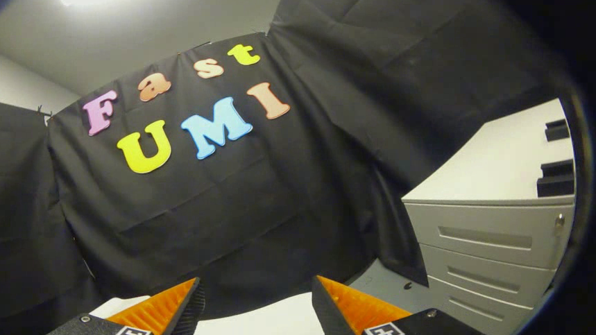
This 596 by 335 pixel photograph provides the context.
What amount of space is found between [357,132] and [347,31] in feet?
2.129

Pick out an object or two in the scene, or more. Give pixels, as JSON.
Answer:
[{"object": "pale grey drawer cabinet", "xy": [494, 247]}]

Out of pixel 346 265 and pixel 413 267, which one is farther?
pixel 346 265

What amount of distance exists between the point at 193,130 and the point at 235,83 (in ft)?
1.567

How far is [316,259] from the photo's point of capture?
3.743 feet

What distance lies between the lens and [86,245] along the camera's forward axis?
2.405 ft

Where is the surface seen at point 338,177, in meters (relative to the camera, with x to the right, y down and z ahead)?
(0.240, 0.062, 1.310)

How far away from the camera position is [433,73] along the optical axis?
75.5 cm

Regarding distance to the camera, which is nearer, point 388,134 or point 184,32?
point 388,134

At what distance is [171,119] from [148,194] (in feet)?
1.783

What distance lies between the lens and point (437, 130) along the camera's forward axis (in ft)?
2.794

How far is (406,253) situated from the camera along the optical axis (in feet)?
3.369

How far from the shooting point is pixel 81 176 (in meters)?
0.854

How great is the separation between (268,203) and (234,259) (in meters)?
0.386

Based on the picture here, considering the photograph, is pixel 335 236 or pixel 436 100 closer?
pixel 436 100

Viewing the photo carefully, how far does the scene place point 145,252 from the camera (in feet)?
2.946

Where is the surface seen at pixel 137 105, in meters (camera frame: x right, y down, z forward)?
(-1.013, -0.496, 1.163)

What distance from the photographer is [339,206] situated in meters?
1.280
